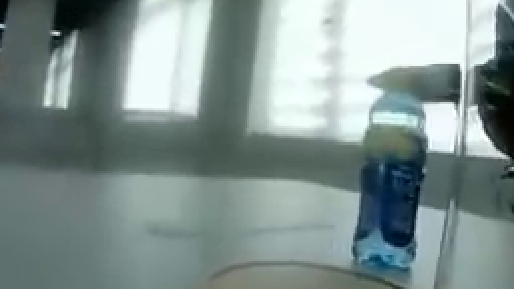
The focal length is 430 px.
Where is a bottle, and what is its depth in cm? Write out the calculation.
Location: (396, 143)
Edges: (362, 177), (420, 183)
Size in pixels = √((420 − 362)² + (183 − 177)²) = 58 px
Physical size ≈ 6.5 cm
Distance from the camera = focal length × physical size / size in pixels = 430 × 6.5 / 58 = 48.2 cm
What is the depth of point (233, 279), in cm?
32.2
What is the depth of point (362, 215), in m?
0.470
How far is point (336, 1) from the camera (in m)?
1.930
